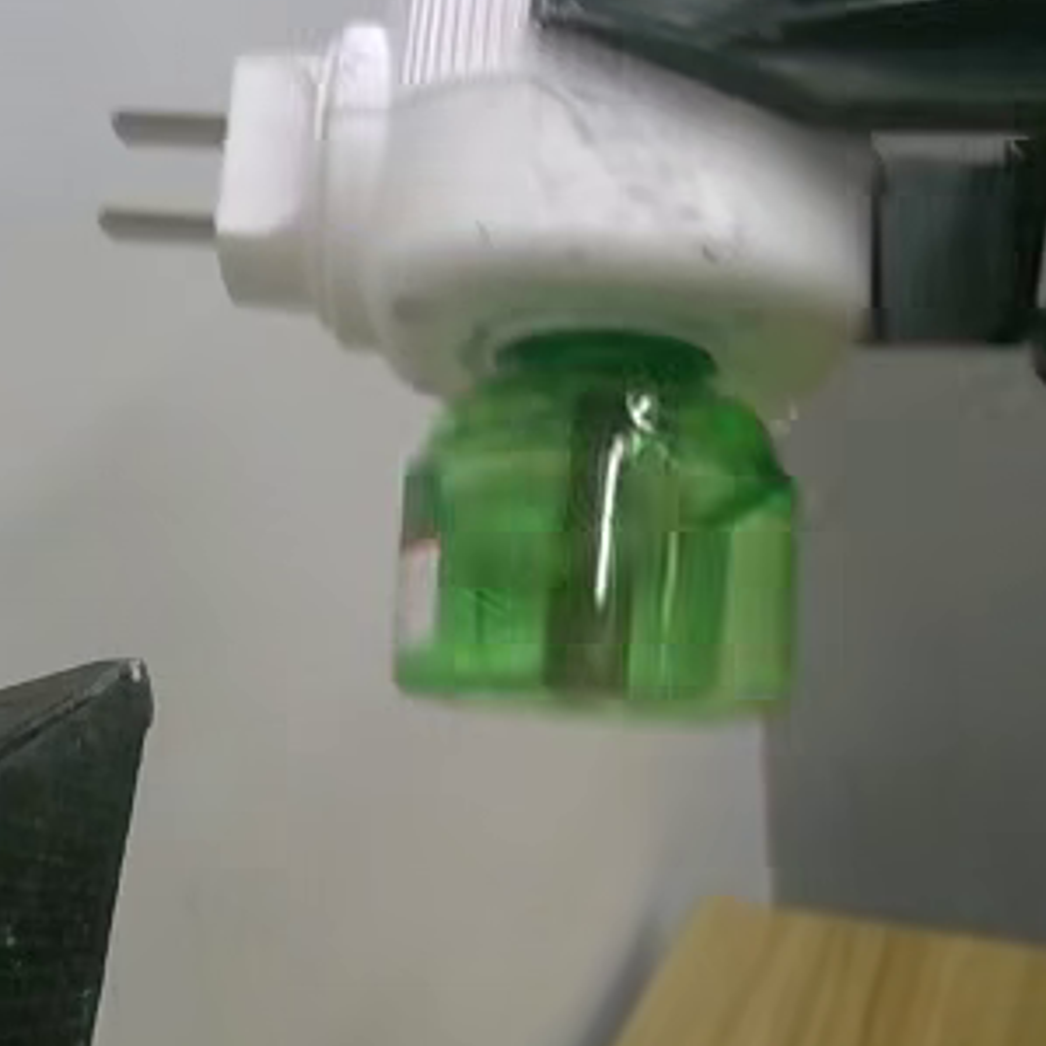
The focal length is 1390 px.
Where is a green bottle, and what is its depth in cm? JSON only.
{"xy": [599, 509], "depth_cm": 12.3}
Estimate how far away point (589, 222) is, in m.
0.114
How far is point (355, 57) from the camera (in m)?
0.124
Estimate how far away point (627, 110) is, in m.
0.115
